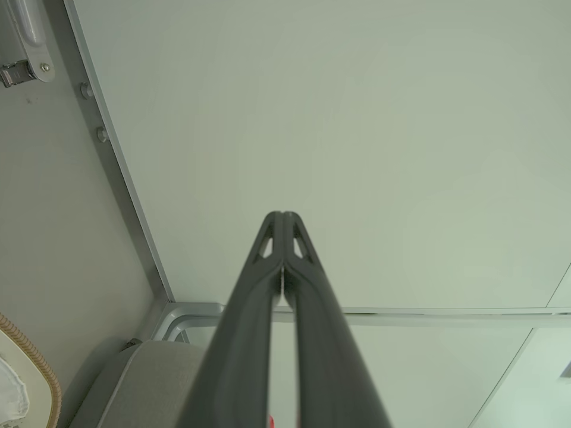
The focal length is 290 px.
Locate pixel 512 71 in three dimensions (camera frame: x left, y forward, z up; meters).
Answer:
(-0.379, 0.483, 0.239)

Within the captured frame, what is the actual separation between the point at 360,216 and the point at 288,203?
16.9 cm

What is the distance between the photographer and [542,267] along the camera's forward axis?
730mm

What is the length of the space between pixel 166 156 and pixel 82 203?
0.203 meters

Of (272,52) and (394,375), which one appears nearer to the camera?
(272,52)

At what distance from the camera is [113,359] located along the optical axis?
627 mm

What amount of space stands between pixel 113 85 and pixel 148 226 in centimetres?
34.3

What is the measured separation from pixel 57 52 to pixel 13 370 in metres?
0.541

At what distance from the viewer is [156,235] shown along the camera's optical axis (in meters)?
0.749

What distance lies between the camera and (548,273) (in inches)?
29.12

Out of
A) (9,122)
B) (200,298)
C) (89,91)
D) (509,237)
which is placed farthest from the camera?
(200,298)

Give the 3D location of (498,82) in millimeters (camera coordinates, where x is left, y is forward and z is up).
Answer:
(-363, 495, 224)

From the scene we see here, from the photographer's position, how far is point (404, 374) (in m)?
1.018

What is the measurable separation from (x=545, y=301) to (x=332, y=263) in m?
0.598

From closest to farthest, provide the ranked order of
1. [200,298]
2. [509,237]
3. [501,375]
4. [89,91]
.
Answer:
[89,91] → [509,237] → [200,298] → [501,375]

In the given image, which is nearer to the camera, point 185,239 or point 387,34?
point 387,34

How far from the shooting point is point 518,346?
911 millimetres

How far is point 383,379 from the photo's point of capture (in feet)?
3.402

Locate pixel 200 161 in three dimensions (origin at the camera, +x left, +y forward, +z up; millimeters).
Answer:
(182, 623, 113)

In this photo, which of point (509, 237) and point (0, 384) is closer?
point (0, 384)

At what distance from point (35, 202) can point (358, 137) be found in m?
0.599

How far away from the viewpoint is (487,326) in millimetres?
869

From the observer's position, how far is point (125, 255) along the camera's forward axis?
75.0 cm
